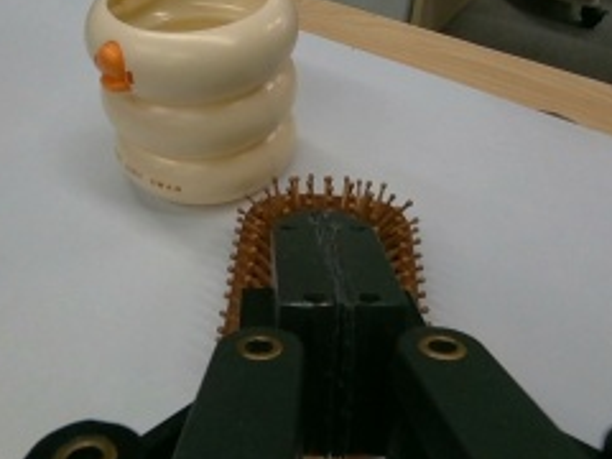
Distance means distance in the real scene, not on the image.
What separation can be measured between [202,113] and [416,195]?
0.419ft

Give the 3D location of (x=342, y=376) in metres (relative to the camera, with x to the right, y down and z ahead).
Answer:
(0.005, 0.022, 0.085)

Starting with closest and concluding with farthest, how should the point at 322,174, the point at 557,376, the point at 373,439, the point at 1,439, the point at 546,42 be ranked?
the point at 373,439, the point at 1,439, the point at 557,376, the point at 322,174, the point at 546,42

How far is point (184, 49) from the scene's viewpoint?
23.2 cm

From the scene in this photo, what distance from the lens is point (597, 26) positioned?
172.5cm

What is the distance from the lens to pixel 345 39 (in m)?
0.461

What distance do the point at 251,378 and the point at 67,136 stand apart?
1.045ft

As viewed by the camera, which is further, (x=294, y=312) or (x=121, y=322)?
(x=121, y=322)

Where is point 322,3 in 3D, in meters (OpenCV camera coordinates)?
(0.015, -0.210, 0.514)

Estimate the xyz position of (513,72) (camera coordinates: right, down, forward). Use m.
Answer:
(0.162, -0.123, 0.442)

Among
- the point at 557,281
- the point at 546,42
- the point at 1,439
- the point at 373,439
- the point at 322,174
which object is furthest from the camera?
the point at 546,42

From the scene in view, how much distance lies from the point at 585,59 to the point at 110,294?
1673 mm

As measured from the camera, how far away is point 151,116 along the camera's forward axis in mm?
255

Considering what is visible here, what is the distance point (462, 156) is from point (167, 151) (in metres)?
0.175

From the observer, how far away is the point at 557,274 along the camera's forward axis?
10.89 inches

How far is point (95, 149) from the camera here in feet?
1.092

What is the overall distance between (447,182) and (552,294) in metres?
0.085

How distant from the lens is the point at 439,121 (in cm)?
36.0

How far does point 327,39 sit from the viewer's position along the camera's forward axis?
0.427 m

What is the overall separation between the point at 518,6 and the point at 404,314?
199.1 centimetres

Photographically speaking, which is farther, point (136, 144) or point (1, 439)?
point (136, 144)

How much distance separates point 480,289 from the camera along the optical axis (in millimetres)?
269

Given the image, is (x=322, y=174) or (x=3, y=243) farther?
(x=322, y=174)
